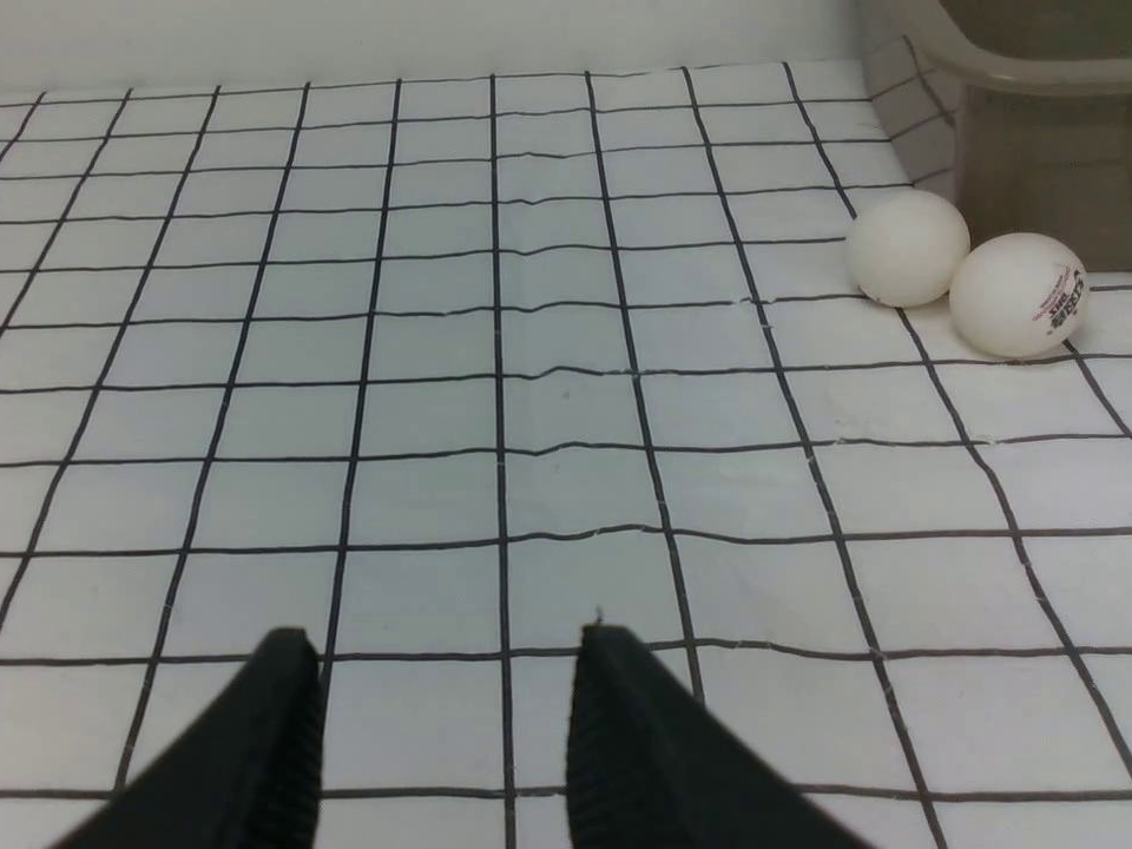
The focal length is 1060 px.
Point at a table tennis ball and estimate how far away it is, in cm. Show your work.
Location: (908, 237)
Edges: (876, 299), (934, 195)
Apparent size = √((934 - 876)² + (299 - 195)²) = 119 px
True size ≈ 4.0 cm
Depth = focal length · true size / apparent size = 1060 · 4.0 / 119 = 35.6 cm
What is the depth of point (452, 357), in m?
0.386
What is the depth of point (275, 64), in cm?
56.2
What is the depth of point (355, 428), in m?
0.361
